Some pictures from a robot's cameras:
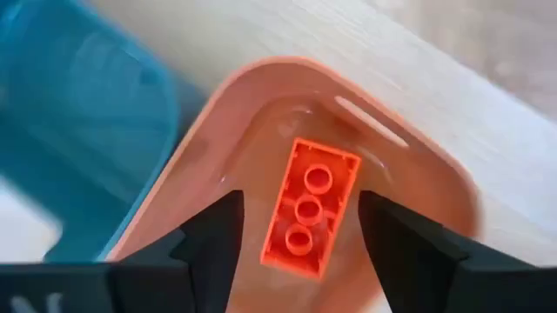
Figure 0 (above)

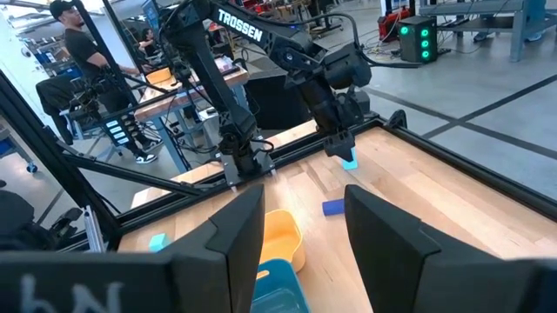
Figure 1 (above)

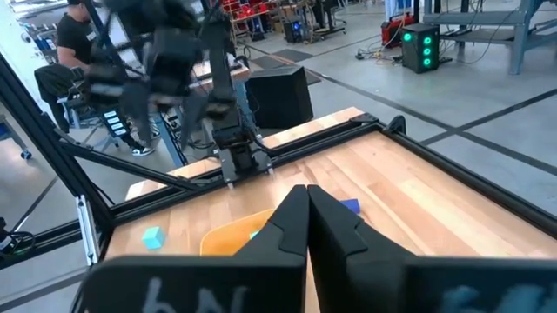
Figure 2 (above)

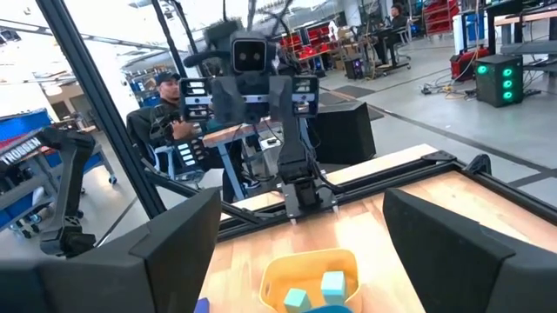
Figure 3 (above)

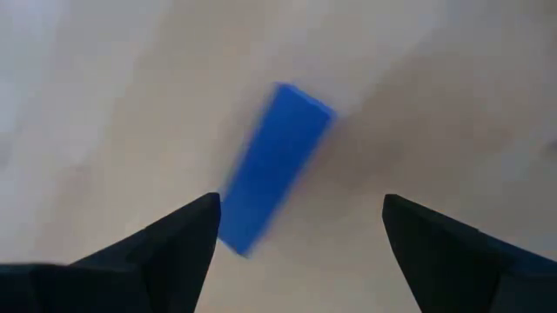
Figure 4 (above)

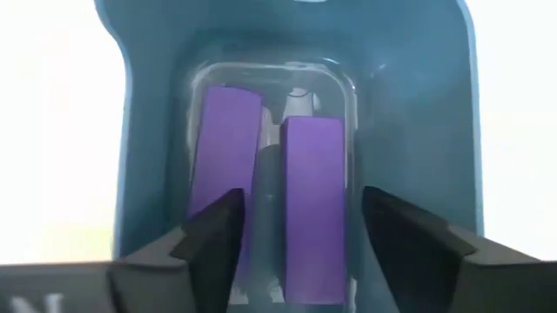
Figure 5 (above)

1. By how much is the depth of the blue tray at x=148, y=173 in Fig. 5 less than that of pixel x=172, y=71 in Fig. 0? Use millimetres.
71 mm
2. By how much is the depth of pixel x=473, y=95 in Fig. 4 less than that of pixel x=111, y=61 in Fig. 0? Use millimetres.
67 mm
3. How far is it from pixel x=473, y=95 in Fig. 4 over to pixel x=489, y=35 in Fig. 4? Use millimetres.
21 mm
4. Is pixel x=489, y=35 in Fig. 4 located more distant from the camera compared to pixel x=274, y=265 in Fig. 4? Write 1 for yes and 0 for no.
0
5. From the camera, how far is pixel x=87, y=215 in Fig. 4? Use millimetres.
170 mm
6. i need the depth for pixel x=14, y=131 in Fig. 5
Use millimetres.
117 mm
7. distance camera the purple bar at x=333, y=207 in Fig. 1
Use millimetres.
528 mm
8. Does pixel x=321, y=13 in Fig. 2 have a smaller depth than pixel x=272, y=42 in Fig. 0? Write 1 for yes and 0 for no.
0
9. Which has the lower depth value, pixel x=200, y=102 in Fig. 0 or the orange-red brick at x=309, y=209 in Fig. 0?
the orange-red brick at x=309, y=209 in Fig. 0
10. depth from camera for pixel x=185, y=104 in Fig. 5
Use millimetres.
127 mm
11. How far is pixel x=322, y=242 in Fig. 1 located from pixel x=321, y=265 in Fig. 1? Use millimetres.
45 mm
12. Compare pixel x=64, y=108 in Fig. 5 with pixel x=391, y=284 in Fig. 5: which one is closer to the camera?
pixel x=391, y=284 in Fig. 5
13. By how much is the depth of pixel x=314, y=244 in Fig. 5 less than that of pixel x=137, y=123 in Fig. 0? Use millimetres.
62 mm
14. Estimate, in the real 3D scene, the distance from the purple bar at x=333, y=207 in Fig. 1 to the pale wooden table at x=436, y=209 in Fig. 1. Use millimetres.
173 mm
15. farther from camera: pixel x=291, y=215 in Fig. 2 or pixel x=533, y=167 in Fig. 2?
pixel x=533, y=167 in Fig. 2
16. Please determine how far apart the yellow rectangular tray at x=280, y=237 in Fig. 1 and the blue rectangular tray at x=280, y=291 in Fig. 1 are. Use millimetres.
104 mm
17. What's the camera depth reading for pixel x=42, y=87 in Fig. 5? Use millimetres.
119 mm
